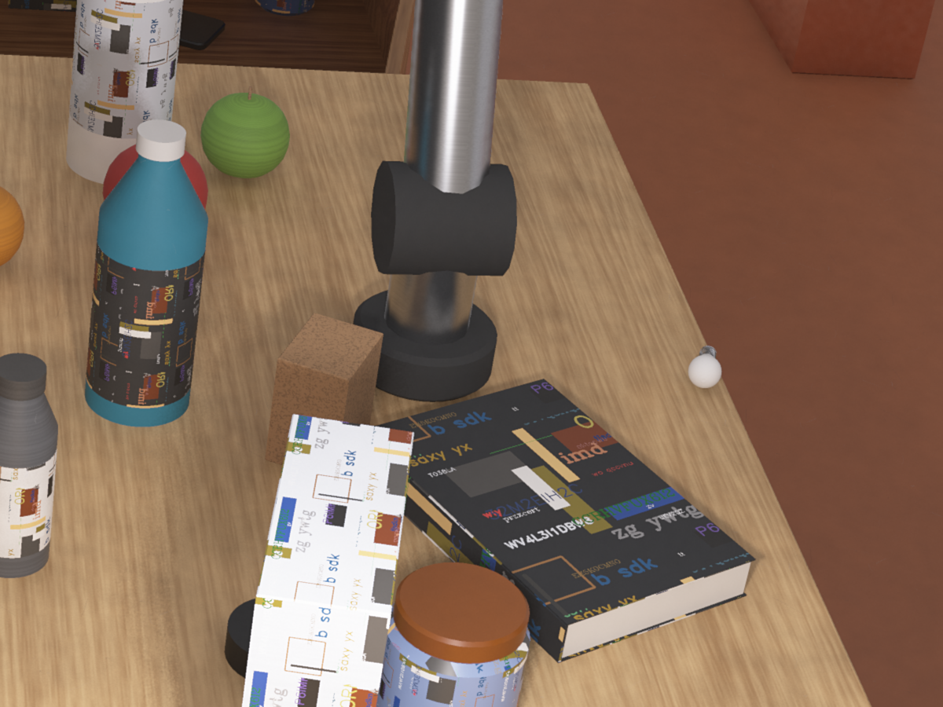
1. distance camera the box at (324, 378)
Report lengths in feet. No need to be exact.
5 feet
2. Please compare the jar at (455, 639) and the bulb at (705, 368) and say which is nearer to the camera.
The jar
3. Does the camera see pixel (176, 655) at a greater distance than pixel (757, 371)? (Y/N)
N
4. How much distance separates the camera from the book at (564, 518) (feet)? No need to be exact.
5 feet
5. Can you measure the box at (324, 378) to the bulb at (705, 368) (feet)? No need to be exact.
1 foot
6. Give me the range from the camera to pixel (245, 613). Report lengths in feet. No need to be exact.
5 feet
